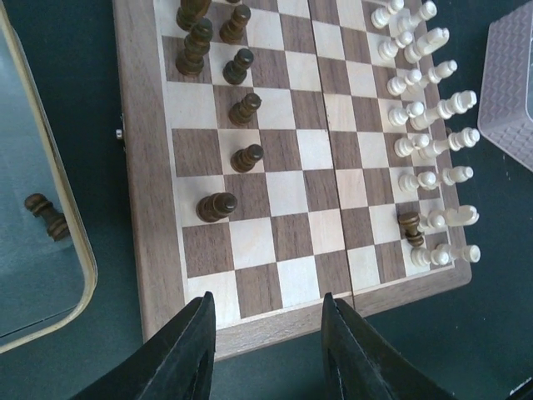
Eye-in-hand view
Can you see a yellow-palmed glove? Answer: no
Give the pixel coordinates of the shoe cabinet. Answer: I'd need a view that shows the shoe cabinet, and this one doesn't.
